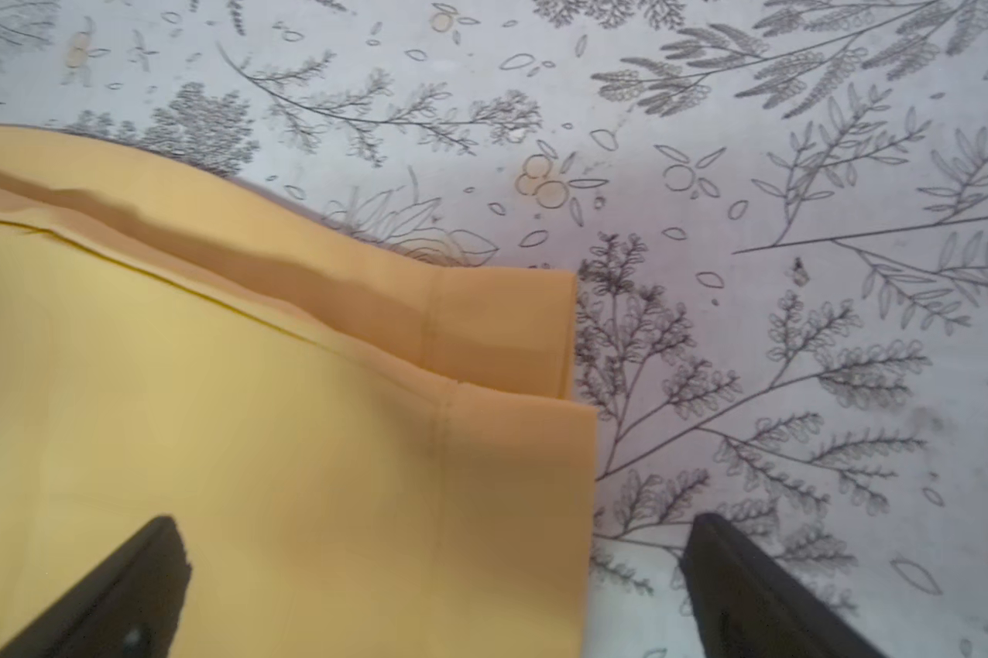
> hmm, the plain mustard-yellow cloth skirt... left of my hand or right? Tell me briefly.
Confirmed: left.
> Camera distance of the plain mustard-yellow cloth skirt? Round it. Answer in a sentence.
It's roughly 18 cm from the lens.
